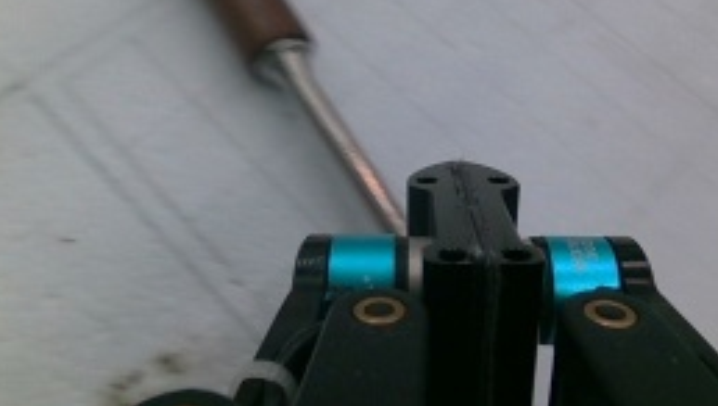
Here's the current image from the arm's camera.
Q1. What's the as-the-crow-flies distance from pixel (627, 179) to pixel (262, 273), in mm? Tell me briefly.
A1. Estimated: 90 mm.

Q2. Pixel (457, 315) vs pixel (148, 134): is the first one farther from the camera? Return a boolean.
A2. False

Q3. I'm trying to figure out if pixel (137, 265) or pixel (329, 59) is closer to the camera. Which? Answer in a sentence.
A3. That would be pixel (137, 265).

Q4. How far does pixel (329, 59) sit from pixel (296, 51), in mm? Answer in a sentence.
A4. It comes to 9 mm.

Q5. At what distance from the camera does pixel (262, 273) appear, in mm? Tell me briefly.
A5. 131 mm, roughly.

